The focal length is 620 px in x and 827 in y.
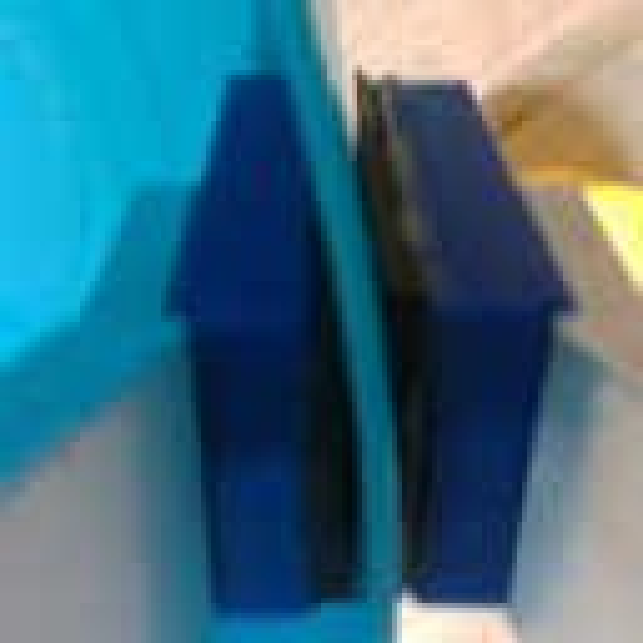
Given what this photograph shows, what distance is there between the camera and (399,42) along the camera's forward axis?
224mm

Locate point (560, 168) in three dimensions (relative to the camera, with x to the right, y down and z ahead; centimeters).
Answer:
(9.0, -4.3, 23.5)

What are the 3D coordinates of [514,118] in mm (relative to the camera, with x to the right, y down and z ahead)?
(72, -57, 233)

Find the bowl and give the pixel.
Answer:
[102,228]

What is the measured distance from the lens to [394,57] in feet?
0.739

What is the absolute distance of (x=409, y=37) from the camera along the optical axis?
223 millimetres

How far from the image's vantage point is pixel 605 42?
0.225 m

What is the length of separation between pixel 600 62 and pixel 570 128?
19mm

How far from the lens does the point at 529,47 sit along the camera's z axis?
22.6cm

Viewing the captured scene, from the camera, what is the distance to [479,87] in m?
0.230

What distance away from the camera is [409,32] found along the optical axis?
22.3 cm

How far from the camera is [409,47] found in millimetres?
224
